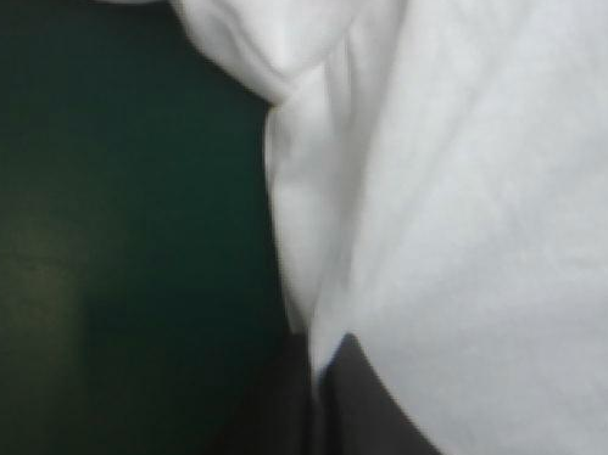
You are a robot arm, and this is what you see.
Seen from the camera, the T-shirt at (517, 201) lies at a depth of 13.4 centimetres.
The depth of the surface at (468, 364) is 13.1 centimetres.
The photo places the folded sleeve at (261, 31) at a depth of 11.6 centimetres.
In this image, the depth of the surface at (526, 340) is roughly 13.4 centimetres.
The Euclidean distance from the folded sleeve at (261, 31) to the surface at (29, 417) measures 9.0 centimetres.
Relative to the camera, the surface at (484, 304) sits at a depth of 13.1 centimetres.
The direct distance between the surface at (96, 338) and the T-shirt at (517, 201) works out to 9.4 centimetres.
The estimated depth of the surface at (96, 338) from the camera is 12.2 centimetres.
